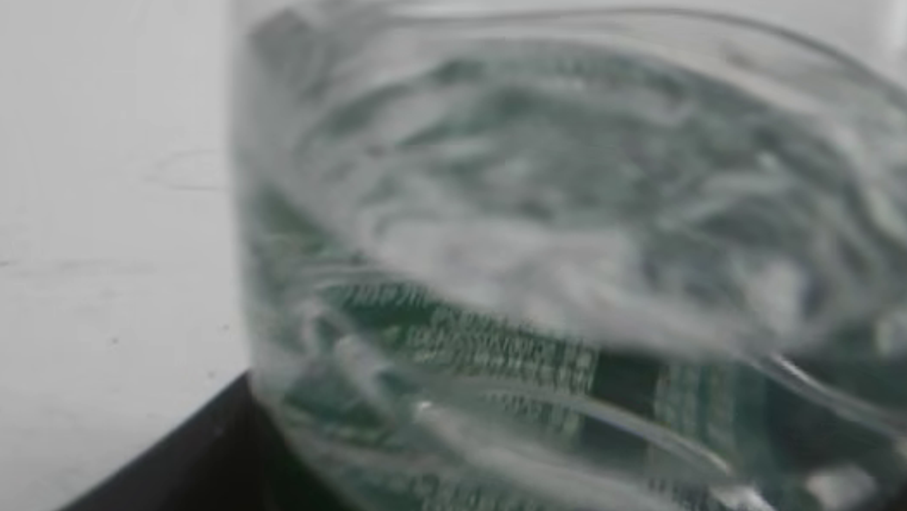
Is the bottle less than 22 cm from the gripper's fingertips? yep
